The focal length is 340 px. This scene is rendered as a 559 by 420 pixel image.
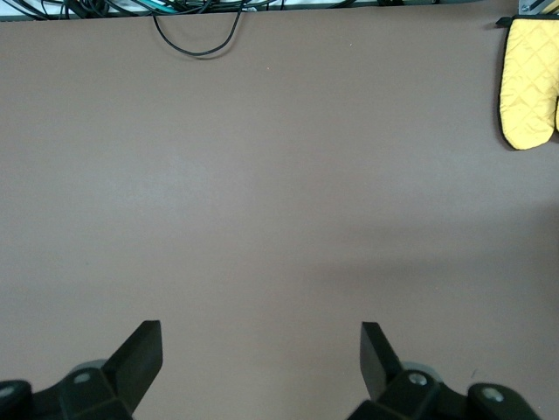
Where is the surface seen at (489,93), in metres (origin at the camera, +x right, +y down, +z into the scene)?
(0.379, -0.220, 0.614)

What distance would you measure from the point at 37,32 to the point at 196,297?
55.8 cm

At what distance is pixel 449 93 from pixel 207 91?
441 millimetres

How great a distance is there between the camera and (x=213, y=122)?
24.15 inches

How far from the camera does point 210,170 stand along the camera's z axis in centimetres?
61.6

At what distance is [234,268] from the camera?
0.621 meters

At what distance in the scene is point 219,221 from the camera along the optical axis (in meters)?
0.619

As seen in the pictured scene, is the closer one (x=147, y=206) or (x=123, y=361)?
(x=123, y=361)

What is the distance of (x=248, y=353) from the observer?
0.627 meters

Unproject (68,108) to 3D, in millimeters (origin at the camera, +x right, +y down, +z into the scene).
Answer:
(-389, -191, 611)

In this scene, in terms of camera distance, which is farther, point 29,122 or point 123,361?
point 29,122

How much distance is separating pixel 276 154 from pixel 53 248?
445mm

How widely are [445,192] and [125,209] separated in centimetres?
58.7

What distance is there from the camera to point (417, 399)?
0.311 ft

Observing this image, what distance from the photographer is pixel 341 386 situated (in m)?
0.629

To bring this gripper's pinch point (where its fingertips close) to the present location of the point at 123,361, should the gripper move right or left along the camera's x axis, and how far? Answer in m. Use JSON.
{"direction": "left", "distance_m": 0.045}

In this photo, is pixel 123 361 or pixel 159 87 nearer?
pixel 123 361

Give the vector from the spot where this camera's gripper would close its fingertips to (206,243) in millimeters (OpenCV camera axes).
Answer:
(-128, -8, 456)

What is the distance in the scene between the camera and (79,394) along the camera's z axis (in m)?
0.099

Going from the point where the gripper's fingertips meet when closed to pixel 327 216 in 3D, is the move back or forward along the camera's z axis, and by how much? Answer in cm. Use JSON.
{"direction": "forward", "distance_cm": 45.5}

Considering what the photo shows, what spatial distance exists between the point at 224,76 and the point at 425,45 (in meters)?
0.369

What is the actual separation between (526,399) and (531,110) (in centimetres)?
53.3

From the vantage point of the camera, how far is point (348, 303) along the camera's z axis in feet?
2.047

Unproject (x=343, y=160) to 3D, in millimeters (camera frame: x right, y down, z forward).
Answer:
(112, -97, 616)

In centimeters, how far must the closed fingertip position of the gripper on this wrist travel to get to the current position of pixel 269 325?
48.3
